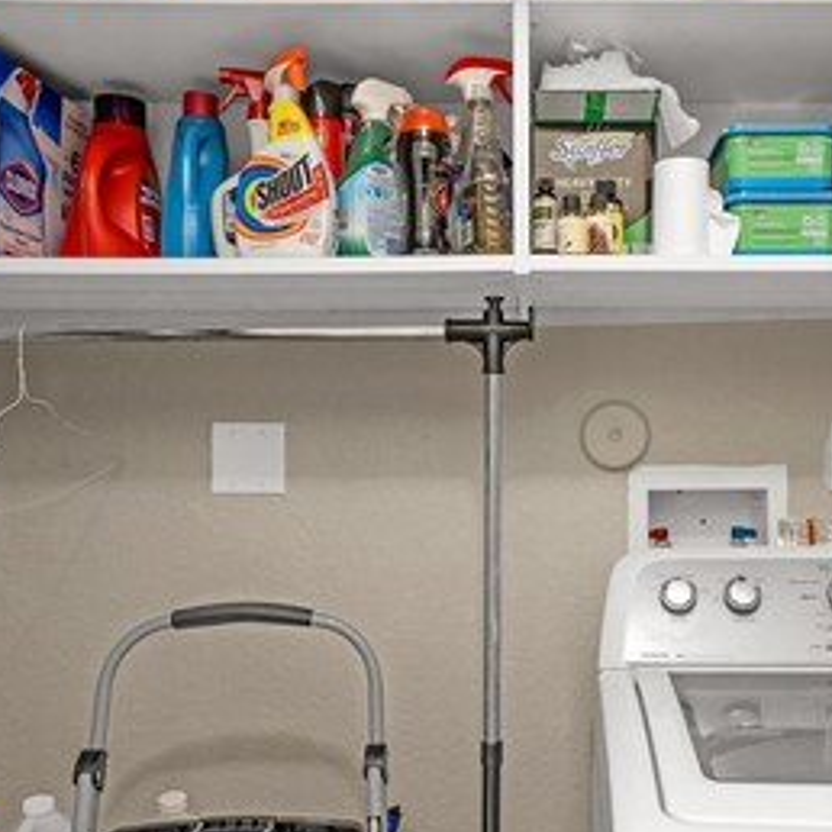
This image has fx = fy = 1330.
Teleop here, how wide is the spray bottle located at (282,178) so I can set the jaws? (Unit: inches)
4.8 in.

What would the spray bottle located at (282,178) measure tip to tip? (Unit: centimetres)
23.1 cm.

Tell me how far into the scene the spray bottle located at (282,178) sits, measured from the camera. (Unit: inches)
58.1 in.

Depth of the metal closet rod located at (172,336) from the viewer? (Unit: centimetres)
151.9 cm.

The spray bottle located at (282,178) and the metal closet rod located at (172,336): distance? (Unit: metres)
0.223 m.

